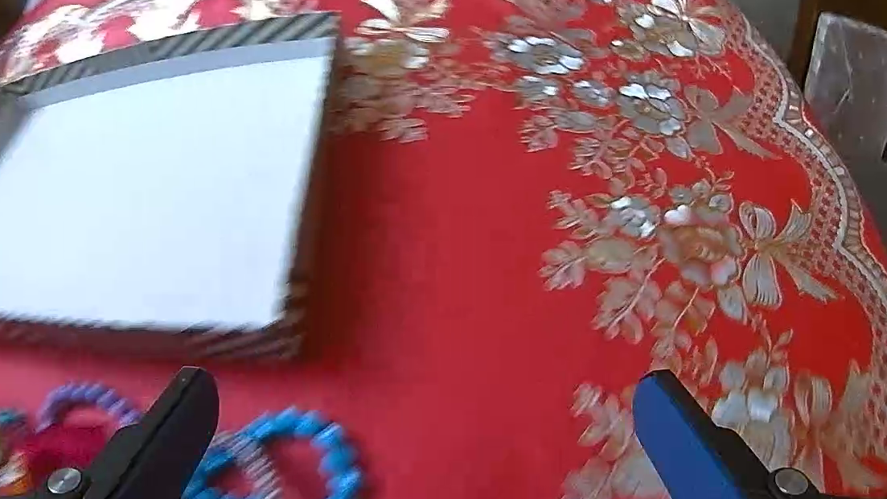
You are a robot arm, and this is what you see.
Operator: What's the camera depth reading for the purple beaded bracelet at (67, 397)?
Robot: Roughly 18.5 centimeters.
